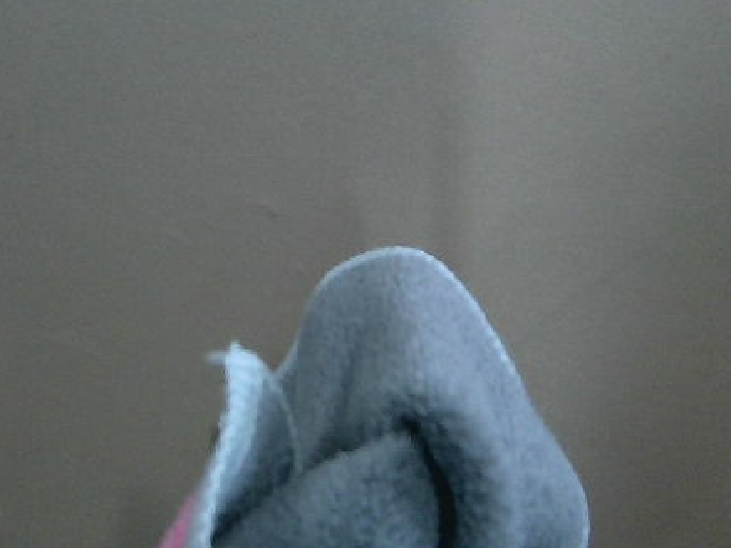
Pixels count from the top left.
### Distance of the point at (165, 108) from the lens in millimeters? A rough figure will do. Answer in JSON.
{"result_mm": 238}

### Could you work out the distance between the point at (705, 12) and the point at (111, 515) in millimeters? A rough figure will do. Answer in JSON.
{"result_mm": 248}

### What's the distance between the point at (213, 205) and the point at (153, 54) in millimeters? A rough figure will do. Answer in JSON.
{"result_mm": 51}

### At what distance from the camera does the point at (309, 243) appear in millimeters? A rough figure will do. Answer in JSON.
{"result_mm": 247}

